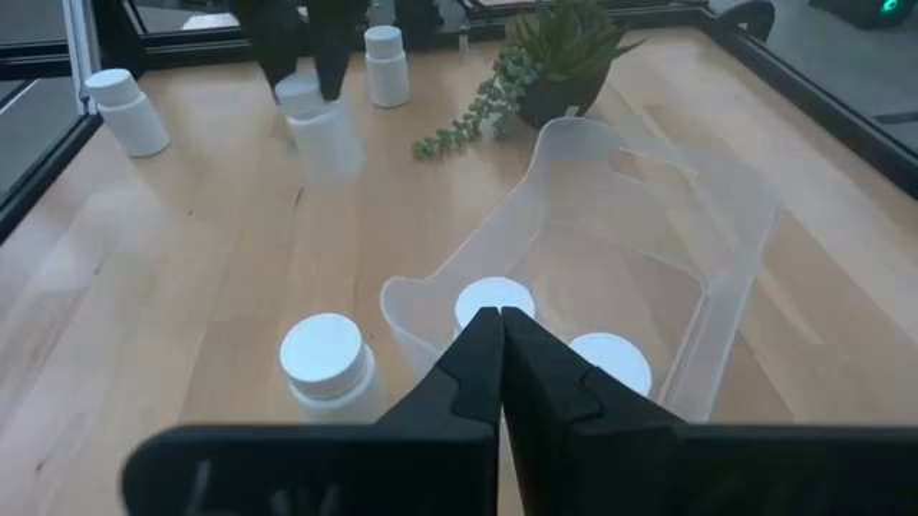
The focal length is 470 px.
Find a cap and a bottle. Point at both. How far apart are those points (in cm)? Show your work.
Cap: at (323, 353), depth: about 20.3 cm
Bottle: at (125, 108), depth: about 40.8 cm
Gap across the image: about 29.3 cm
Depth gap = 40.8 - 20.3 = 20.5 cm
Straight-line distance = sqrt(gap across the image^2 + depth gap^2) = sqrt(29.3^2 + 20.5^2) = 35.8 cm
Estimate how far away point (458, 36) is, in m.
0.577
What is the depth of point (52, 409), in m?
0.262
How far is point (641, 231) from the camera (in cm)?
34.6
